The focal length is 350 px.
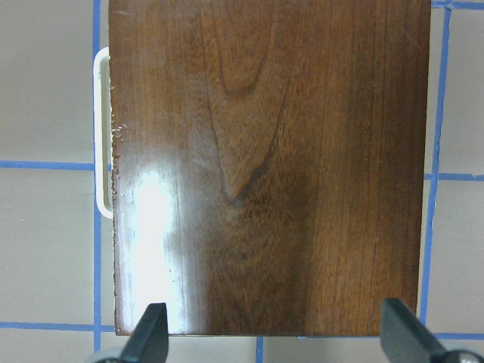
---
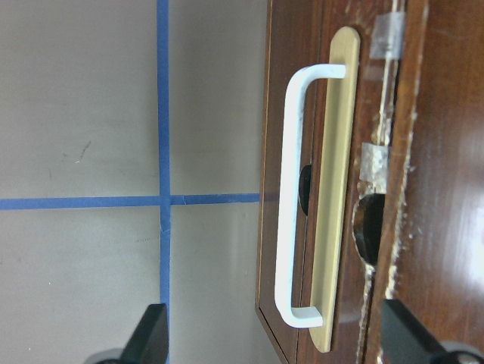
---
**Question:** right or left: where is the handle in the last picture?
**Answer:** right

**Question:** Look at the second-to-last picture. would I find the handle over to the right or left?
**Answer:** left

